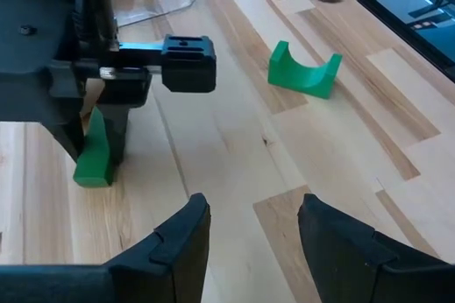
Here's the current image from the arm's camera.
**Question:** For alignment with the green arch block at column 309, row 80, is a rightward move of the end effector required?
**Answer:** yep

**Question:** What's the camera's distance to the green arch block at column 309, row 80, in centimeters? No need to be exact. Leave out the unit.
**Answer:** 27

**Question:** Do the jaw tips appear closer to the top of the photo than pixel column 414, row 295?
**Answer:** yep

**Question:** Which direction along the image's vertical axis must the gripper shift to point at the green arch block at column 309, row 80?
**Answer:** up

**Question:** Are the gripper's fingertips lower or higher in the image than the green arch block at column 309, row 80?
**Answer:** lower

